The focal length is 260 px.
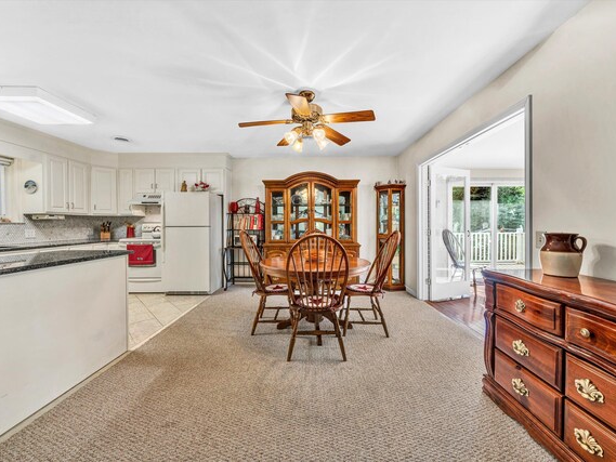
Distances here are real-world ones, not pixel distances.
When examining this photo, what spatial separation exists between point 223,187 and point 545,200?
13.6ft

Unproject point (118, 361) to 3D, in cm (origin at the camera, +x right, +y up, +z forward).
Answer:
(-150, -104, 215)

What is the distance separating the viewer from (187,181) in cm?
451

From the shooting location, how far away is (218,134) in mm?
3585

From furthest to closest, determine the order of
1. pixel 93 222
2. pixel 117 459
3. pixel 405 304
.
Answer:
pixel 93 222, pixel 405 304, pixel 117 459

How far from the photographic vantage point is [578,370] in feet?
3.41

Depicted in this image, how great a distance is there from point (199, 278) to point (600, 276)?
14.1ft

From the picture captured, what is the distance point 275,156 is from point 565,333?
4311mm

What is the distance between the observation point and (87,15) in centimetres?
157

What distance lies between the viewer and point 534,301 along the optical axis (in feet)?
4.06

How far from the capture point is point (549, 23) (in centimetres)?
150

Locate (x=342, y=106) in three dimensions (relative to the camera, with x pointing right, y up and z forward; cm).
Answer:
(36, 128, 269)

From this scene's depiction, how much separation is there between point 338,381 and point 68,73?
3.15 metres

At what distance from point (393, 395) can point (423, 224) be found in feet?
8.48

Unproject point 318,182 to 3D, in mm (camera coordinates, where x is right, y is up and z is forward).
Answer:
(187, 790, 4242)

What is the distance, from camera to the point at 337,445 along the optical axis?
1.28 meters

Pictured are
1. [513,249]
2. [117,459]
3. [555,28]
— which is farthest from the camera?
[513,249]

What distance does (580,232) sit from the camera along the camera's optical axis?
1.42 m

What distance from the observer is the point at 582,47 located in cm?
139

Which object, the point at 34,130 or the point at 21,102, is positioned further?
the point at 34,130

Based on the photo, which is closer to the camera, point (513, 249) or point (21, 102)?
point (21, 102)

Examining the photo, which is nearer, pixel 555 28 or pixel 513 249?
pixel 555 28

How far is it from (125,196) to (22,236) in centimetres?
133
